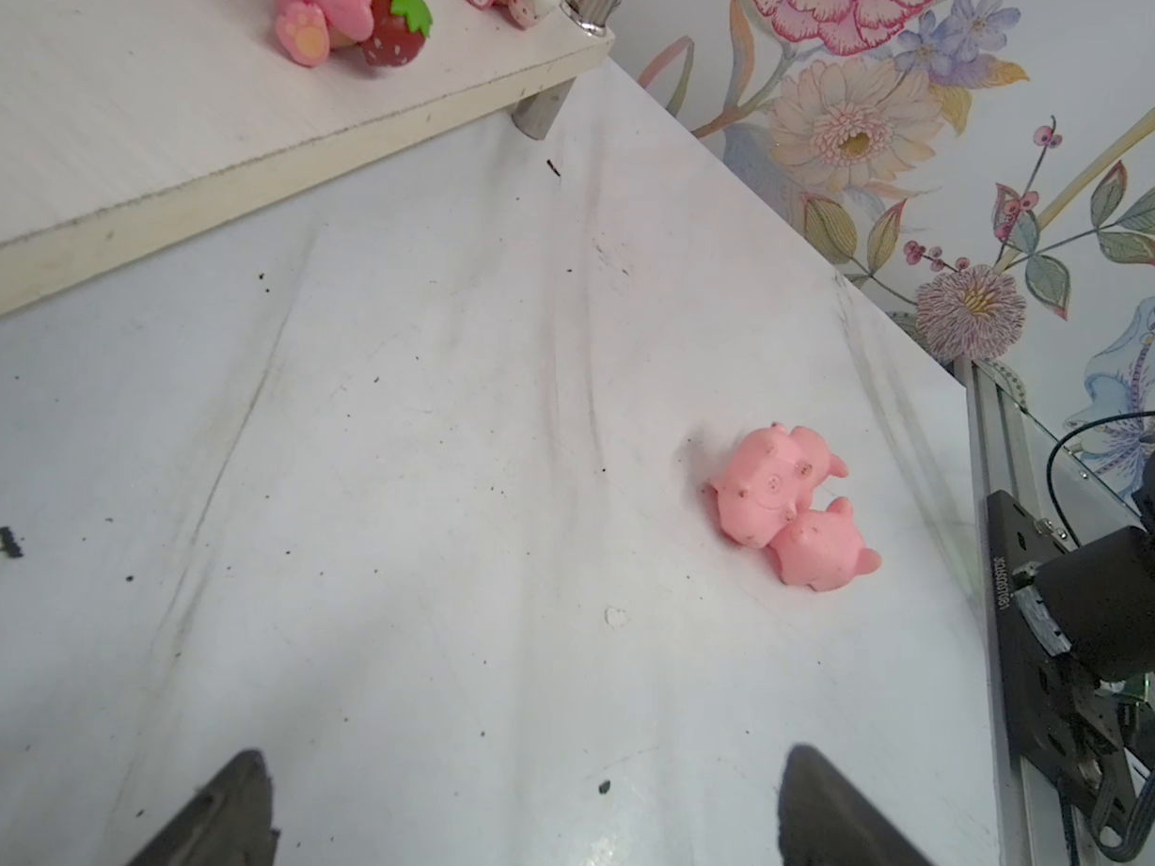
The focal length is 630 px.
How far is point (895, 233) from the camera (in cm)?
58.4
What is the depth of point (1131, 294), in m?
0.524
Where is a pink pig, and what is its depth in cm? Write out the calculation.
Position in the image: (823, 557)
Edge pixels: (777, 570), (858, 533)
Span in the image = √((858 − 777)² + (570 − 533)²) = 89 px
Actual span ≈ 3.8 cm
Depth = focal length × actual span ÷ span in the image = 630 × 3.8 ÷ 89 = 26.9 cm
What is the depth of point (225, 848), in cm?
8.0
